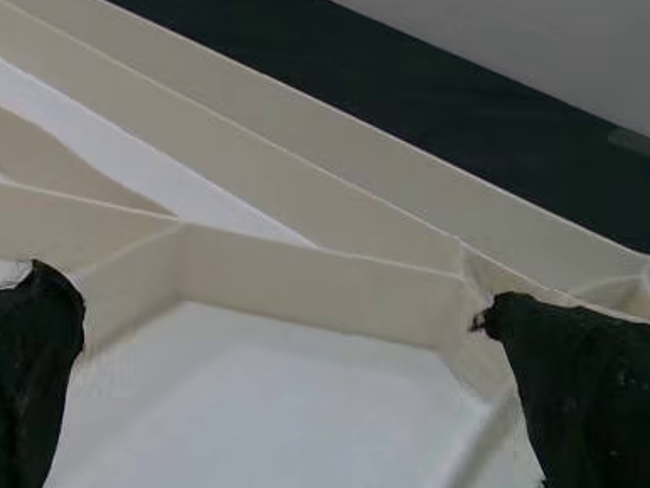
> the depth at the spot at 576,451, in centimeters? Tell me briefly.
The depth of the spot at 576,451 is 8.5 cm.
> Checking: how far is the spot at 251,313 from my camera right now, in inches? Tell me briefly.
Looking through the camera, the spot at 251,313 is about 9.8 in away.
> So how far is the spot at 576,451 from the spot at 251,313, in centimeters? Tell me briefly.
Straight-line distance, the spot at 576,451 to the spot at 251,313: 17.3 cm.
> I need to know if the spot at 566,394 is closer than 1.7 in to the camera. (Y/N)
N
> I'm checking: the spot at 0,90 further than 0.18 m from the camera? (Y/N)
Y
